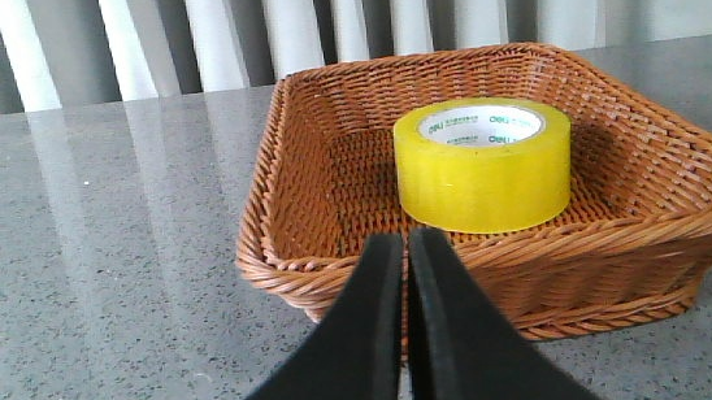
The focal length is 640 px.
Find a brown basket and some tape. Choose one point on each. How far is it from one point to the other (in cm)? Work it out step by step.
Brown basket: at (665, 199), depth: about 35.0 cm
Tape: at (481, 161), depth: about 35.4 cm
Gap in the image plane: about 10.2 cm
Depth gap = 35.4 - 35.0 = 0.4 cm
Distance = sqrt(gap in the image plane^2 + depth gap^2) = sqrt(10.2^2 + 0.4^2) = 10.2 cm
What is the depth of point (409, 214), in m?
0.40
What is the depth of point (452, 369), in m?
0.07
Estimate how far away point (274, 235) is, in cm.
28.7
